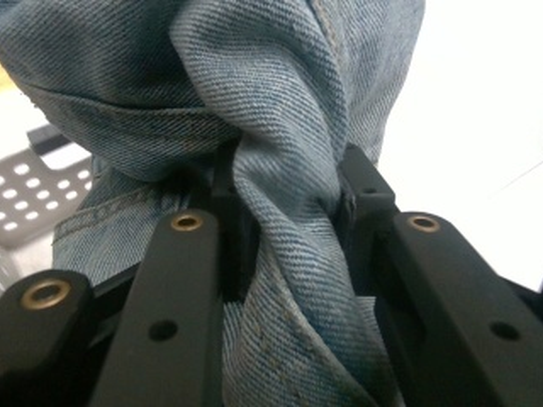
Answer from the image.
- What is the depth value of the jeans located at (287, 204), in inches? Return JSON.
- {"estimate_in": 3.5}
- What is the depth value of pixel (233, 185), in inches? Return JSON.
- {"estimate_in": 3.4}
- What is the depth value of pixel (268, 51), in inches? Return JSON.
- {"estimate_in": 3.3}
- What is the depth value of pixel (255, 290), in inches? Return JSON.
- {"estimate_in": 3.3}
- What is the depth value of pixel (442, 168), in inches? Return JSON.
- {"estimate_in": 14.1}
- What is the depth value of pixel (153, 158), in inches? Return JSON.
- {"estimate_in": 4.2}
